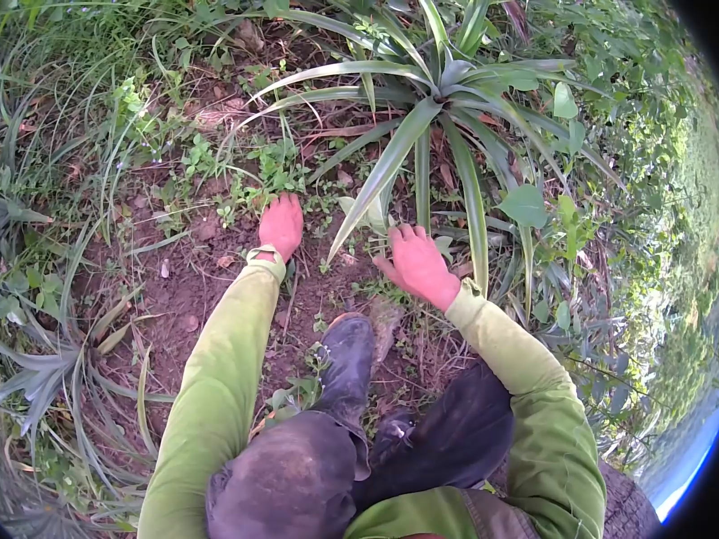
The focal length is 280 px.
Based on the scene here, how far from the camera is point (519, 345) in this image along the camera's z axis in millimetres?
330

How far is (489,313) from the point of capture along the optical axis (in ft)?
1.171

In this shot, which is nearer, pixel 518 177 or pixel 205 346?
pixel 205 346

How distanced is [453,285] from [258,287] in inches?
11.69

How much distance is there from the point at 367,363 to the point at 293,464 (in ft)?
1.237

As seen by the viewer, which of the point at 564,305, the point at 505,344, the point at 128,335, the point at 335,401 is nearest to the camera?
the point at 505,344

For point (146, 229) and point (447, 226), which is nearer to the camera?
point (146, 229)

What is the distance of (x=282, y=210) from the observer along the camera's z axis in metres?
0.523

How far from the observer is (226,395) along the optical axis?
26.2 centimetres

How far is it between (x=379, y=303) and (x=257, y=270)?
0.292 meters

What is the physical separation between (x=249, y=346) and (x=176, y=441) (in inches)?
6.83

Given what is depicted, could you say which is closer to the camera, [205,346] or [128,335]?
[205,346]

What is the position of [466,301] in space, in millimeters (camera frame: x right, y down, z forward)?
(153, 45, 370)

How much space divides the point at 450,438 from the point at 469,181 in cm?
50.1

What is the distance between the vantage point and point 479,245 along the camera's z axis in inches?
20.81

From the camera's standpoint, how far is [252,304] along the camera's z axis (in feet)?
1.262

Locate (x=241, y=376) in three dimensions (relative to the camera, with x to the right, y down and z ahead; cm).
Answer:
(-14.8, 14.1, 31.3)

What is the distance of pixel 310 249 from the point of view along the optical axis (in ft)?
1.946

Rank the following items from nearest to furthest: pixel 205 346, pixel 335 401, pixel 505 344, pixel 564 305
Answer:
pixel 205 346 → pixel 505 344 → pixel 335 401 → pixel 564 305

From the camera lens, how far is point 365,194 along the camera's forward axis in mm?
373

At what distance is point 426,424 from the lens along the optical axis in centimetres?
45.9

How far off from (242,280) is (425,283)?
0.279 m

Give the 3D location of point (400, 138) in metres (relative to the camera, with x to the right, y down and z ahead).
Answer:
(0.070, -0.206, 0.402)
